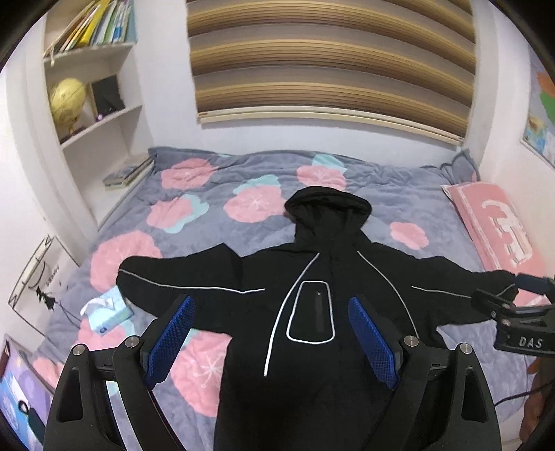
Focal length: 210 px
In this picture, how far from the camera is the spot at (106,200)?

0.729m.

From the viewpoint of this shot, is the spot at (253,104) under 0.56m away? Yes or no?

No.

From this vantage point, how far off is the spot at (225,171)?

0.883m.

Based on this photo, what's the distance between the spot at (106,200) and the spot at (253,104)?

0.769m.

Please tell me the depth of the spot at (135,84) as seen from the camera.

0.664m.

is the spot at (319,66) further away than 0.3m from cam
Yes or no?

Yes.

